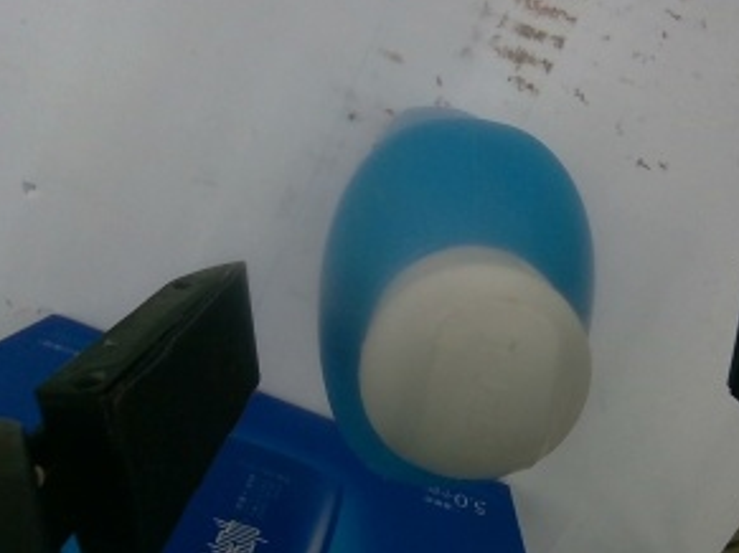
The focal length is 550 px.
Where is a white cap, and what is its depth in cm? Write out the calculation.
Location: (476, 348)
Edge pixels: (474, 247), (474, 478)
Size in pixels = 478 - 247 = 231 px
Real size ≈ 3.3 cm
Depth = focal length × real size / size in pixels = 550 × 3.3 / 231 = 7.9 cm
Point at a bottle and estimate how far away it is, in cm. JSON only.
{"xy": [458, 277], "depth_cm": 7.5}
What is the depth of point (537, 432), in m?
0.076
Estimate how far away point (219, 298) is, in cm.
8.6
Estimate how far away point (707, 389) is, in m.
0.295
